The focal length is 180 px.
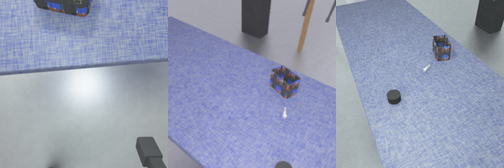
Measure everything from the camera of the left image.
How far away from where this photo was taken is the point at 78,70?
1162 mm

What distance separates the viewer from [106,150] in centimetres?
110.1

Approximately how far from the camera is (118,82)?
1.14 metres

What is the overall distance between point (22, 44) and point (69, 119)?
2.782 feet

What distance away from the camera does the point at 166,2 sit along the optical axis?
0.33 m

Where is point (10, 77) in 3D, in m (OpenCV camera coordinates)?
(-0.466, -0.041, 1.179)

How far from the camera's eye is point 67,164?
3.626ft

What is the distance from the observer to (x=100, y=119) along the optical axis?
3.683ft

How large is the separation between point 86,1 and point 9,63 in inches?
6.77

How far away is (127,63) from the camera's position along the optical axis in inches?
13.14

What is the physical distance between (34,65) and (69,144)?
88.2 cm

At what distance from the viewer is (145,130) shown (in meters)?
1.10

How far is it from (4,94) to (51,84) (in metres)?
0.30

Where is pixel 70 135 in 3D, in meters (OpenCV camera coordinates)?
(-0.080, 0.312, 1.122)

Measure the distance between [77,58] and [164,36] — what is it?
0.16 meters

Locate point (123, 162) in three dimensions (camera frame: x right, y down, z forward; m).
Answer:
(0.232, 0.464, 1.089)

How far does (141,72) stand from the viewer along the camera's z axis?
3.739 feet
